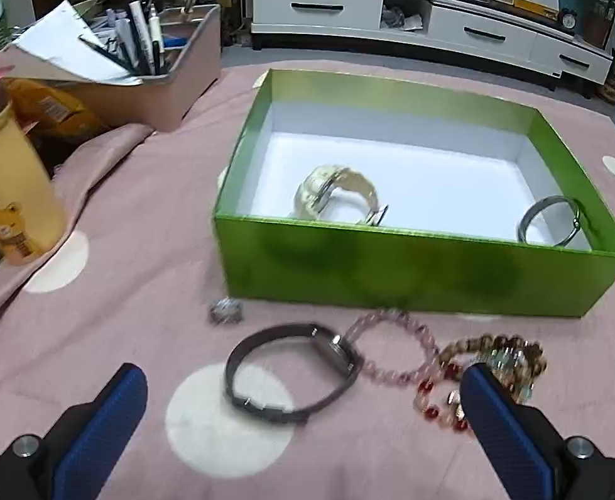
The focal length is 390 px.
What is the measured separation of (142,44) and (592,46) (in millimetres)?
2386

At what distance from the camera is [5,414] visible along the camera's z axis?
0.17m

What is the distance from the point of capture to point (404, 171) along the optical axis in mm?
351

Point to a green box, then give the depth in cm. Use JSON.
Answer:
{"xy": [422, 269], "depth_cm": 21.5}

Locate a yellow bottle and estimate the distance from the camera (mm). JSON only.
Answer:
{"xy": [1, 172], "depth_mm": 206}

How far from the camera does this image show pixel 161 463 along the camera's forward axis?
175 millimetres

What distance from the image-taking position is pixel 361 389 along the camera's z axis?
0.697ft

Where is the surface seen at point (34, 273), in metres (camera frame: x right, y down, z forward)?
(-0.214, 0.018, 0.249)

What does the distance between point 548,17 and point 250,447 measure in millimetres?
2464

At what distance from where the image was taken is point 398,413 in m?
0.20

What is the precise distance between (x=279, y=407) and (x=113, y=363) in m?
0.11

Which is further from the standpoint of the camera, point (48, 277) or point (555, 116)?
point (555, 116)

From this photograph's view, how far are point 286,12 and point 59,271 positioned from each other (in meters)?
1.70

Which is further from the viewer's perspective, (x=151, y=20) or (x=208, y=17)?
(x=208, y=17)

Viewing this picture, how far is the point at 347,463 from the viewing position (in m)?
0.18

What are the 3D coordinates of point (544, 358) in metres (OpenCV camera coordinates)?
(0.166, 0.075, 0.225)

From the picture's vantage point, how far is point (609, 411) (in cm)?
19.5

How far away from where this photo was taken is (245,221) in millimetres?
197

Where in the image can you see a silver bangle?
(551, 219)

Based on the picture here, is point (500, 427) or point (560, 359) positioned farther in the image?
point (560, 359)

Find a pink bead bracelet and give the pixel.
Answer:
(394, 348)

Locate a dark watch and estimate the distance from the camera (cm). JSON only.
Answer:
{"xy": [290, 379], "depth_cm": 21.5}

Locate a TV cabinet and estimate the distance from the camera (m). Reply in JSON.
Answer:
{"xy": [428, 24], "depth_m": 1.557}
